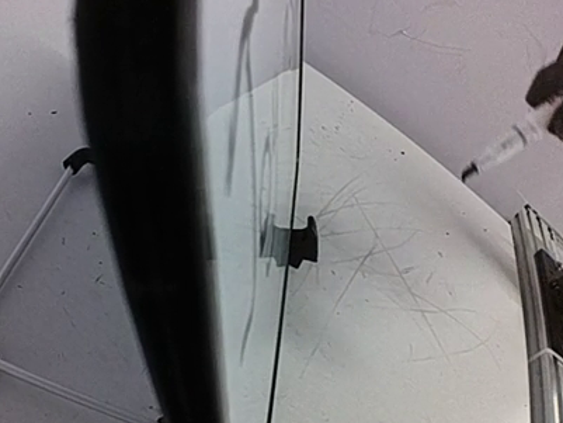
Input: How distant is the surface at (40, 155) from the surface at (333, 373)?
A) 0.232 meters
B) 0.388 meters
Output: A) 0.232 meters
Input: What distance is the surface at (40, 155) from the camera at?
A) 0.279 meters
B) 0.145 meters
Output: A) 0.279 meters
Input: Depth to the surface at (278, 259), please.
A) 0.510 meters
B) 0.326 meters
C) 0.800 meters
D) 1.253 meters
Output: B) 0.326 meters
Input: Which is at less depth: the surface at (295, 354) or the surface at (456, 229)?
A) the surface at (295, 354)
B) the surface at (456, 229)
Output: A) the surface at (295, 354)
